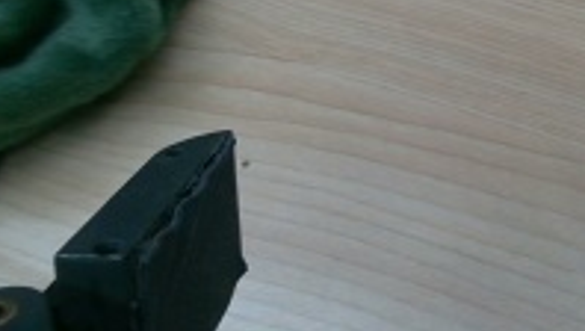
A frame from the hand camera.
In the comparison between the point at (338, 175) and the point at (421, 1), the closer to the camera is the point at (338, 175).
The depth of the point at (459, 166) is 17 centimetres.
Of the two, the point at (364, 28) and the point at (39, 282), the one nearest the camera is the point at (39, 282).
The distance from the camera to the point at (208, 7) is 22 centimetres.
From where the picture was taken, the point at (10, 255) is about 18 centimetres away.
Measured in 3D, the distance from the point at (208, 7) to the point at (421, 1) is 7 centimetres.
